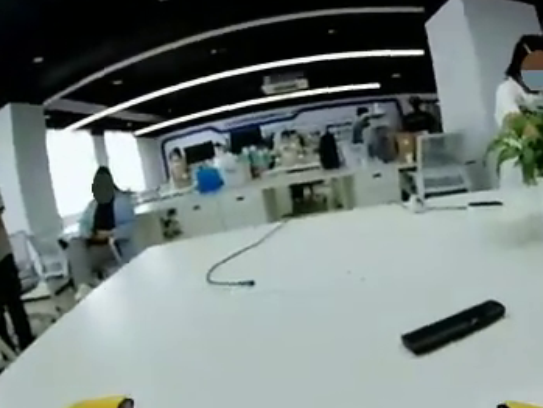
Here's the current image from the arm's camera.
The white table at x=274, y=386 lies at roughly 32.0 centimetres from the camera.
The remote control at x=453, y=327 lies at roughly 32.6 centimetres from the camera.
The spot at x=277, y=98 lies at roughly 482.1 centimetres from the camera.
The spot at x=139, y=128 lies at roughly 503.0 centimetres from the camera.
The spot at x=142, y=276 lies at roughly 84.5 centimetres from the camera.
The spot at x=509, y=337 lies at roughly 28.4 centimetres from the camera.
